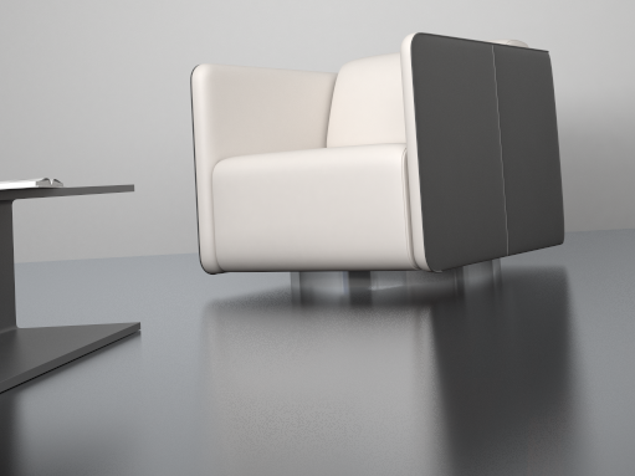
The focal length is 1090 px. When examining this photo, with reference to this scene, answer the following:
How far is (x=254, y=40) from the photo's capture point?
5022mm

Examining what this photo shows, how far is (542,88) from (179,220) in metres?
2.28

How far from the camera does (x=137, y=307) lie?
2921 millimetres

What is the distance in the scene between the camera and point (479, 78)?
300cm

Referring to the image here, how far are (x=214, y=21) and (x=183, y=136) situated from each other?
1.81ft

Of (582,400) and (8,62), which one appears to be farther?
(8,62)

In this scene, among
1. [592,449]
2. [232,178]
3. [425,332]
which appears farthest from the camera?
[232,178]

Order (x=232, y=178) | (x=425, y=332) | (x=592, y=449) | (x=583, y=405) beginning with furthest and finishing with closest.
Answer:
(x=232, y=178) > (x=425, y=332) > (x=583, y=405) > (x=592, y=449)

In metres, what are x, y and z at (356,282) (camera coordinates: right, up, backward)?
(0.11, -0.12, -3.04)

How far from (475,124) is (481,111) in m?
0.06

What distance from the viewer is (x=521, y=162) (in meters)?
3.19

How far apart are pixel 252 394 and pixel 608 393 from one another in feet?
1.64

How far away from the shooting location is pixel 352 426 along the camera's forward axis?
4.50 ft

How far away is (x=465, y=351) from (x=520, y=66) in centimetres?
156

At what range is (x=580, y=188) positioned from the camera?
478cm

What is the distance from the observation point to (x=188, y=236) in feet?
16.9

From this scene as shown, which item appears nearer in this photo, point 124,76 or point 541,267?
point 541,267

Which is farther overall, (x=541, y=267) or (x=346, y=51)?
(x=346, y=51)

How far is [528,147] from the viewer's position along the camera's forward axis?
3237mm

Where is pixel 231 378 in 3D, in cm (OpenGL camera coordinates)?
(-13, -22, -177)

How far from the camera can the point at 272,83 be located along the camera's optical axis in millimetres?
3388

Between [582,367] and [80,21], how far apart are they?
4050 mm

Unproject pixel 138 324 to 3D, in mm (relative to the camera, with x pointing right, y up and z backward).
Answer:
(-385, -183, -2440)
